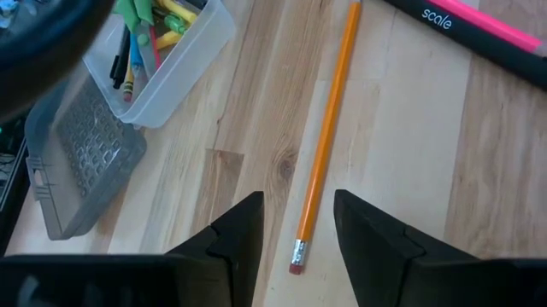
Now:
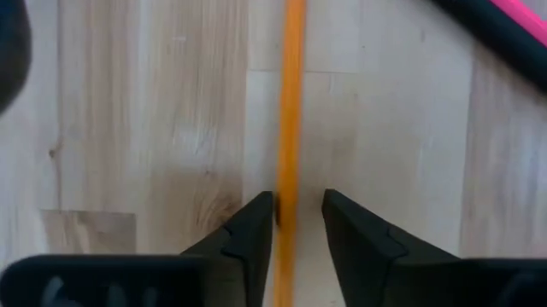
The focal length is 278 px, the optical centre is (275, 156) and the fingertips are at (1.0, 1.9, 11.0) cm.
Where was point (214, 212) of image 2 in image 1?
[282, 157]
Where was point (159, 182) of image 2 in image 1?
[259, 138]
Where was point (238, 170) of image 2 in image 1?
[300, 135]
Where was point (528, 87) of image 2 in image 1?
[522, 82]
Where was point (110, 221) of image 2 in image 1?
[232, 157]
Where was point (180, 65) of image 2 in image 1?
[283, 78]
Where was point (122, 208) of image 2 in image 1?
[239, 151]
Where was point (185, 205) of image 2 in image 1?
[268, 151]
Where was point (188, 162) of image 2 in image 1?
[276, 128]
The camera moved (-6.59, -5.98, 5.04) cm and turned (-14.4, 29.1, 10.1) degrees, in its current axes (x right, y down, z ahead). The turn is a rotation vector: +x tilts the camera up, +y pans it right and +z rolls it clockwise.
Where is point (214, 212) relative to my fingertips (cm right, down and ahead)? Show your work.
Same point in image 1: (282, 157)
Lens distortion: small
Without the rotation = (282, 157) rotated by (14.4, -29.1, -10.1) degrees = (120, 92)
Disparity in y = 92 - 212 = -120 px
Pixels from centre = 92 - 156 = -64 px
Depth = (focal length · move down - pixels from centre · move ahead) / disparity = (278 · (-5.98) - (-64) · 5.04) / (-120) = (-1662.44 - (-322.56)) / (-120) = -1339.88 / (-120) = 11.2 cm
Right of the camera = (x - centre x) · depth / focal length = (214 - 275) · 11.2 / 278 = -2.5 cm
Down from the camera = (y - centre y) · depth / focal length = (212 - 156) · 11.2 / 278 = 2.3 cm
From the fingertips = (right, down, depth) - fingertips = (-2.5, 2.3, 11.2) - (1.0, 1.9, 11.0) = (-3.5, 0.4, 0.2) cm
Between the fingers? maybe
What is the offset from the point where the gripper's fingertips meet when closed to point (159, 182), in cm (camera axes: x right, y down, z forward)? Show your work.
Same point in image 1: (259, 138)
Lens distortion: small
Without the rotation = (259, 138) rotated by (14.4, -29.1, -10.1) degrees = (82, 72)
Disparity in y = 72 - 182 = -110 px
Pixels from centre = 72 - 156 = -84 px
Depth = (focal length · move down - pixels from centre · move ahead) / disparity = (278 · (-5.98) - (-84) · 5.04) / (-110) = (-1662.44 - (-423.36)) / (-110) = -1239.08 / (-110) = 11.3 cm
Right of the camera = (x - centre x) · depth / focal length = (159 - 275) · 11.3 / 278 = -4.7 cm
Down from the camera = (y - centre y) · depth / focal length = (182 - 156) · 11.3 / 278 = 1.1 cm
From the fingertips = (right, down, depth) - fingertips = (-4.7, 1.1, 11.3) - (1.0, 1.9, 11.0) = (-5.7, -0.8, 0.3) cm
Between the fingers? no
